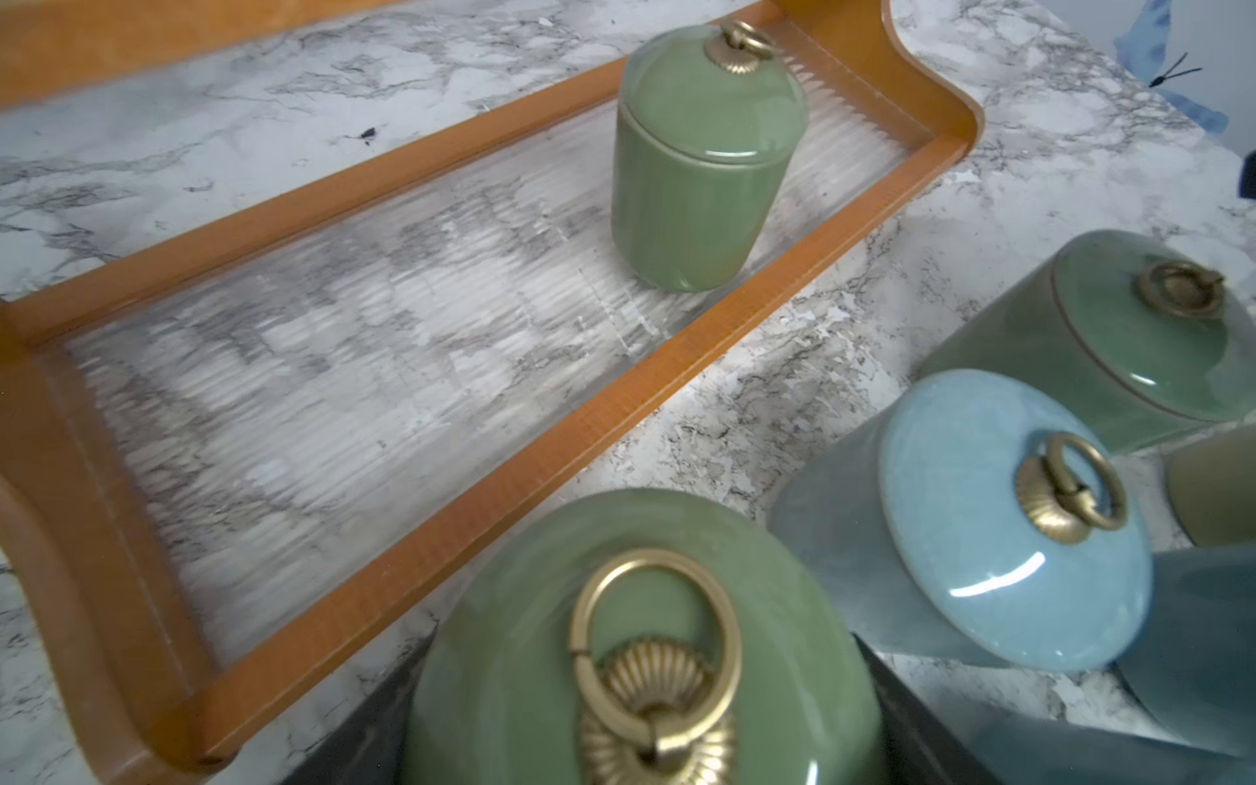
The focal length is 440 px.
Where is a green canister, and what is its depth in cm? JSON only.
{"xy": [713, 104], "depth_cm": 15.1}
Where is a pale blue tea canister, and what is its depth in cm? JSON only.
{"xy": [965, 530], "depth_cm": 10.9}
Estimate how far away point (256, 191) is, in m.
0.233
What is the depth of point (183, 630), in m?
0.147
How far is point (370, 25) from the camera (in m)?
0.299
